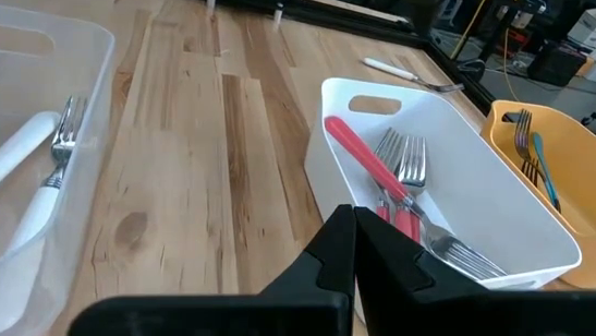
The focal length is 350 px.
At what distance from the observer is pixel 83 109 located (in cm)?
28.7

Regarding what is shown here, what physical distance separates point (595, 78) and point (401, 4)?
576.0 centimetres

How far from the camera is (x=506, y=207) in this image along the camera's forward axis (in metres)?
0.269

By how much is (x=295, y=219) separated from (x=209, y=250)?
7.2cm

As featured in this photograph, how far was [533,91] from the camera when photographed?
346.8 centimetres

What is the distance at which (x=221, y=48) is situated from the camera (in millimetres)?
459

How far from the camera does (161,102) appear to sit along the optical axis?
34.4 cm

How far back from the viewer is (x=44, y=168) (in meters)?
0.252

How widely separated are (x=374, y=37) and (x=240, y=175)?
483 mm

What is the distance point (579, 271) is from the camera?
11.42 inches

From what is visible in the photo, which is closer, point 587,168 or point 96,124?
point 96,124

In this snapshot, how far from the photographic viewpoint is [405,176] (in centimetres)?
33.0

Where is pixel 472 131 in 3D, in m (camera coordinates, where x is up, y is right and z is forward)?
(0.032, 0.155, 0.302)

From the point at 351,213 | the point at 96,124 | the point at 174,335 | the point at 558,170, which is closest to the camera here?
the point at 174,335

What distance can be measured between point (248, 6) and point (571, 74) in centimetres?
466.1

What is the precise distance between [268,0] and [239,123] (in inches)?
12.81

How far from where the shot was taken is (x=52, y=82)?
0.896ft

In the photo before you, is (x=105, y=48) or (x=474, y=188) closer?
(x=105, y=48)

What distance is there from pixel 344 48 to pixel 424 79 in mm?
144

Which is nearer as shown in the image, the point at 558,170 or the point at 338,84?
the point at 338,84

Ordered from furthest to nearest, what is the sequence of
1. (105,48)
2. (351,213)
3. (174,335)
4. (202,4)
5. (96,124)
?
(202,4)
(105,48)
(96,124)
(351,213)
(174,335)

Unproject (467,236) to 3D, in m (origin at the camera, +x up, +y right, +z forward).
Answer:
(-0.060, 0.150, 0.302)

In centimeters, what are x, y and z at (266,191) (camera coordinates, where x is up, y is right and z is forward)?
(-1.9, -2.5, 29.6)
